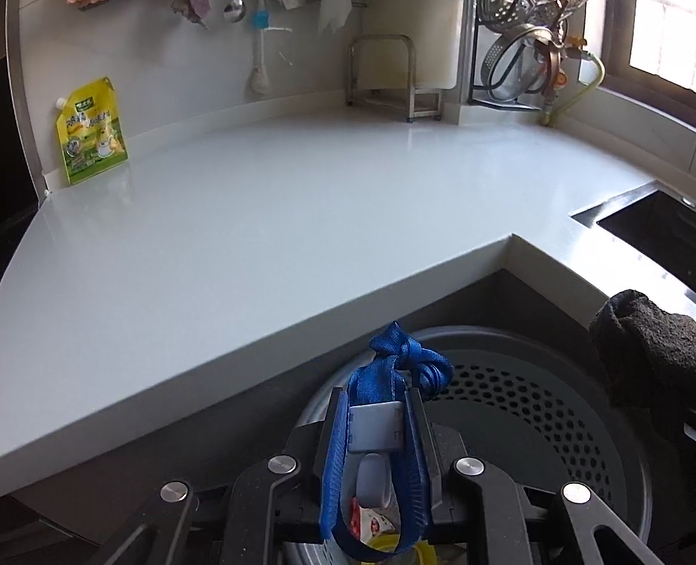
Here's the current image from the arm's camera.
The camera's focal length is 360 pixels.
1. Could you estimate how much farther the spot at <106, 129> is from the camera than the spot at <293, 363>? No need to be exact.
11 inches
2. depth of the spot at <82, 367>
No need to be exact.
7 inches
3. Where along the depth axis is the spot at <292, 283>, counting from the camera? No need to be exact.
9 inches
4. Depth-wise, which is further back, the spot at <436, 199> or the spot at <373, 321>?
the spot at <436, 199>
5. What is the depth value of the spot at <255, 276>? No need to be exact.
9 inches
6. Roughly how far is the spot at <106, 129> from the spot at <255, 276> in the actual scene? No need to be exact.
21 inches
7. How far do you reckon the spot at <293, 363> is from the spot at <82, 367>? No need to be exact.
6 inches
